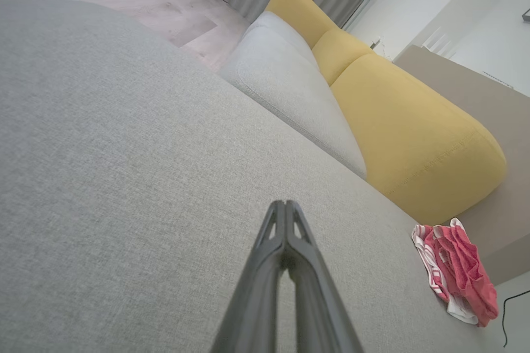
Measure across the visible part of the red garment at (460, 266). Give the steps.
Actual size ≈ 19.4 cm
Edges: (443, 226), (486, 324)
Size in pixels = √((486 - 443)² + (324 - 226)²) = 107 px
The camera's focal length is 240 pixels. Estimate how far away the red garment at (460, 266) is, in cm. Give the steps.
Depth = focal length · actual size / size in pixels = 240 · 19.4 / 107 = 43.5 cm
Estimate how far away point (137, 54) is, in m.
0.30
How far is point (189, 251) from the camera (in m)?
0.19
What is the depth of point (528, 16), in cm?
125.7
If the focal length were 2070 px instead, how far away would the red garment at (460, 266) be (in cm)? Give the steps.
Depth = focal length · actual size / size in pixels = 2070 · 19.4 / 107 = 375.3 cm
